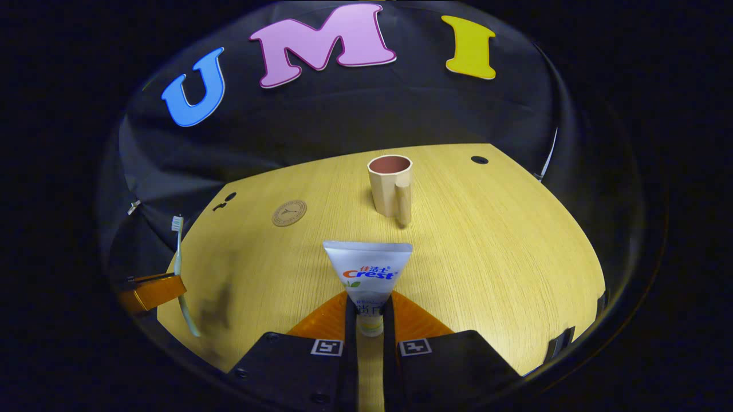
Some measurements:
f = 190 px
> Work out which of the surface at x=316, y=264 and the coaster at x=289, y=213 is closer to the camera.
That would be the surface at x=316, y=264.
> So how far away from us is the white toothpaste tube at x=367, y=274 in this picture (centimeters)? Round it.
Roughly 10 centimeters.
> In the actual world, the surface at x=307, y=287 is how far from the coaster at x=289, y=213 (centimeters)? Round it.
23 centimeters or so.
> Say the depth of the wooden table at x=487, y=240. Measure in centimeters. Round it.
Approximately 27 centimeters.
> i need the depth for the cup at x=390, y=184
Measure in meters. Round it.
The depth is 0.30 meters.
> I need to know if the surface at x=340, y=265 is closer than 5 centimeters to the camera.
no
